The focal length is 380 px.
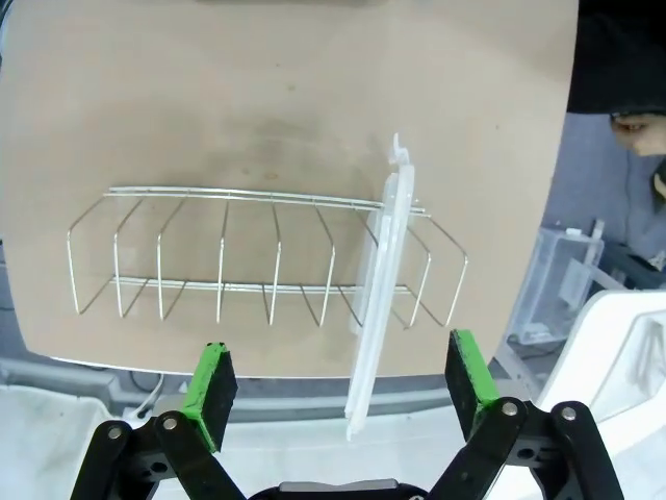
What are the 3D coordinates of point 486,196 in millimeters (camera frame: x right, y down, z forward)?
(162, -66, 375)

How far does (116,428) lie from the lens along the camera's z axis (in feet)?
0.276

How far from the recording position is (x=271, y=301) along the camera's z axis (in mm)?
370

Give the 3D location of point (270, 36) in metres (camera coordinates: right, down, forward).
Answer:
(-0.053, -0.185, 0.276)

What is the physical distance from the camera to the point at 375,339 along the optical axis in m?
0.220

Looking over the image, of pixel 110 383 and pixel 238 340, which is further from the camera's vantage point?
pixel 110 383

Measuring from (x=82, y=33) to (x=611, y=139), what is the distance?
196.4 cm

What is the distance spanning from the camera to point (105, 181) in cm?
29.3

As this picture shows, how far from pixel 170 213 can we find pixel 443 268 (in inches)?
11.14

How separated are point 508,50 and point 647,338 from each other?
68.3 centimetres

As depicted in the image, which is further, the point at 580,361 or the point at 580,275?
the point at 580,275

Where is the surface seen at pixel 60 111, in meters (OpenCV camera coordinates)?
(-0.244, -0.131, 0.257)

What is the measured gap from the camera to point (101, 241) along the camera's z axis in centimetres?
31.1

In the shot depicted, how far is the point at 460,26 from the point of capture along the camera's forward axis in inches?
11.75

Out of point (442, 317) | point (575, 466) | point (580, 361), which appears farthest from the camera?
point (580, 361)

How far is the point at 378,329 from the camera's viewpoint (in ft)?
0.717

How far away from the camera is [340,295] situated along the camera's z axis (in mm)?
384

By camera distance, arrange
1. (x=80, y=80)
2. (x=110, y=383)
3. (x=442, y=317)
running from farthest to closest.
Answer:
(x=110, y=383), (x=442, y=317), (x=80, y=80)

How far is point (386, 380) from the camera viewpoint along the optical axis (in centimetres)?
171.3

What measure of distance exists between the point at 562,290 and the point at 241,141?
5.848ft

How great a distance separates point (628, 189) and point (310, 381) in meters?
1.880

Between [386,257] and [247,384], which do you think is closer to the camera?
[386,257]

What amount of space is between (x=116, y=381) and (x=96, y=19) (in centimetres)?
148.5
